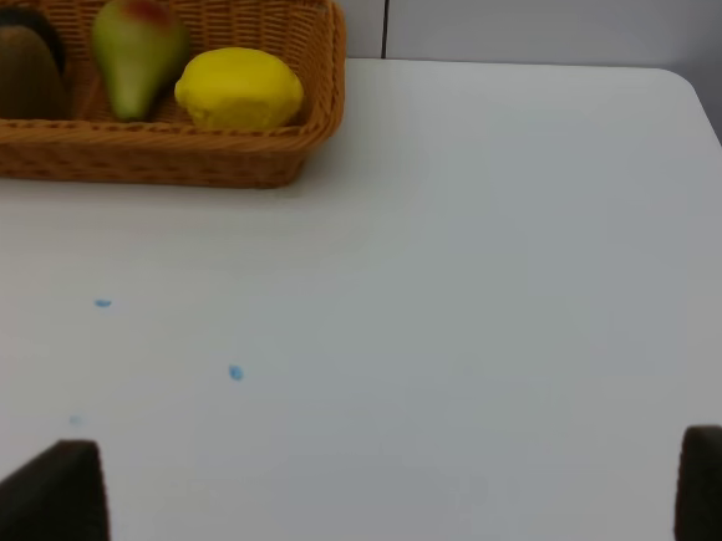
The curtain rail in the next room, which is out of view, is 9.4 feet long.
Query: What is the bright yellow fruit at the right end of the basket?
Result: A lemon
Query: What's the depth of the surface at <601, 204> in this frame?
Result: 22.1 in
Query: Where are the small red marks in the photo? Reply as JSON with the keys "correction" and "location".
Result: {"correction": "The small marks are blue, not red.", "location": "on the tabletop, in the left part of the photo"}
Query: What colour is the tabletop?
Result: White
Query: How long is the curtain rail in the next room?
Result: The curtain rail in the next room is 9.4 feet long.
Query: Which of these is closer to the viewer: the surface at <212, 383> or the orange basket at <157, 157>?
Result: the surface at <212, 383>
